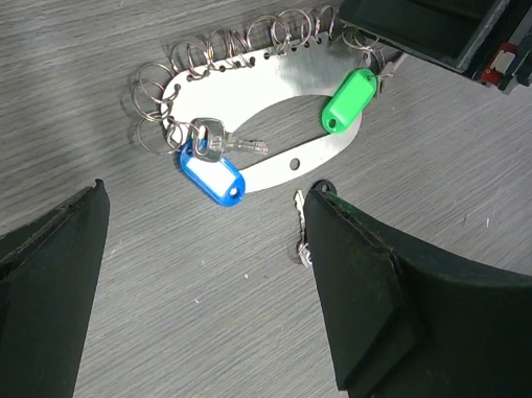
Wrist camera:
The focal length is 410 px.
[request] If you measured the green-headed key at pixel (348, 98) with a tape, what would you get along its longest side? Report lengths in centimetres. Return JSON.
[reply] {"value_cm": 5.0}
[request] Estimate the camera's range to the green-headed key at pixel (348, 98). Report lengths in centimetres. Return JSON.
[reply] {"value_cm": 26.2}
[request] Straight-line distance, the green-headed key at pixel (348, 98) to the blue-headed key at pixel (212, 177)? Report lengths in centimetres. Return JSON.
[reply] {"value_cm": 10.5}
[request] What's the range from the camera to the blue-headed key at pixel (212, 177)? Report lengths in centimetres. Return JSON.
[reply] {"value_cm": 22.6}
